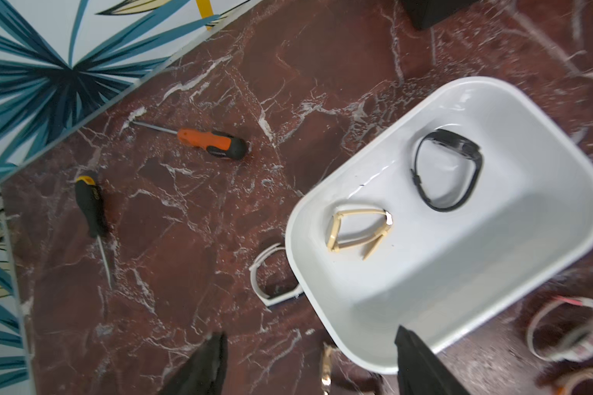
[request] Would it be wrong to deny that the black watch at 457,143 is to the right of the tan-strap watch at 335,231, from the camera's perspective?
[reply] yes
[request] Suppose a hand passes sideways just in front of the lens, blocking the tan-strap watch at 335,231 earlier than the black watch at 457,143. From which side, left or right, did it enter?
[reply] left
